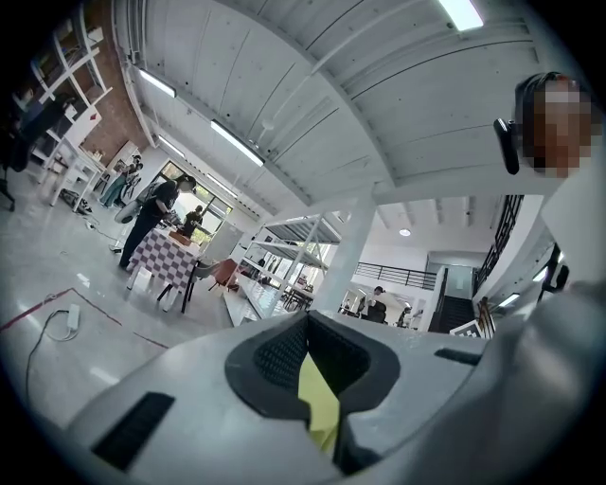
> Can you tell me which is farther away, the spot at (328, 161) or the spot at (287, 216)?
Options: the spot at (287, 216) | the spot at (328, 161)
the spot at (287, 216)
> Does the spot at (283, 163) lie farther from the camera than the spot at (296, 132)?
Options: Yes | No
Yes
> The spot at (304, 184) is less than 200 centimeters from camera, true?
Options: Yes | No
No
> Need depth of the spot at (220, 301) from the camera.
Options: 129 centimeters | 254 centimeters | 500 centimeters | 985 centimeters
254 centimeters
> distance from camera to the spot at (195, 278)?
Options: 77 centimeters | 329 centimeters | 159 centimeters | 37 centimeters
159 centimeters
